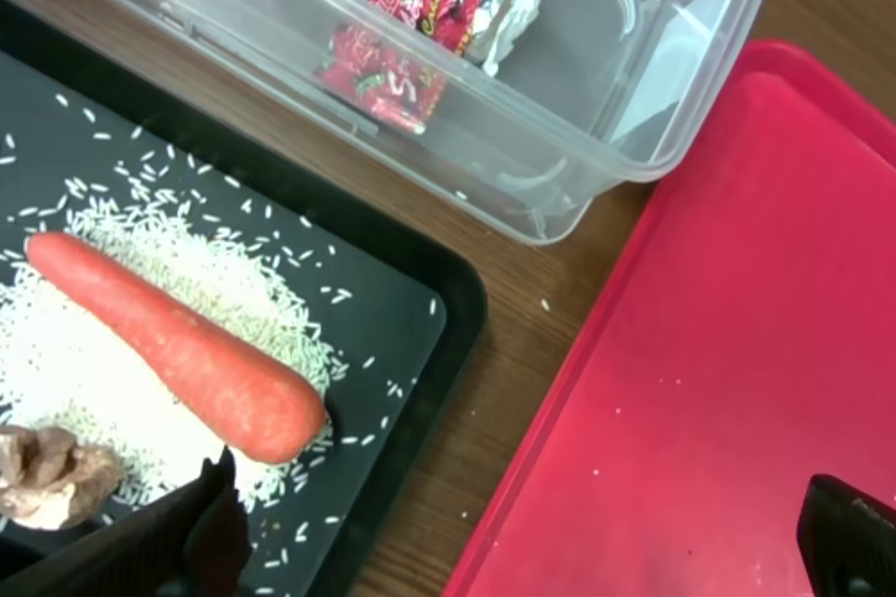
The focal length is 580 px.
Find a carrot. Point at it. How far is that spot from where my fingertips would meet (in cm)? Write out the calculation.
Where the fingertips would meet: at (515, 505), depth ≈ 9.5 cm
Carrot: at (172, 341), depth ≈ 21.5 cm
Ahead = object depth - fingertip depth = 21.5 - 9.5 = 12.0 cm
Right of the fingertips ≈ -12.9 cm
Down from the fingertips ≈ -1.8 cm
Straight-line distance = sqrt(ahead^2 + right^2 + down^2) = sqrt(12.0^2 + (-12.9)^2 + (-1.8)^2) = 17.7 cm
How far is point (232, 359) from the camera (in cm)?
21.7
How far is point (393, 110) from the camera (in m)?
0.274
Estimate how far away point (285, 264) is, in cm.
26.3
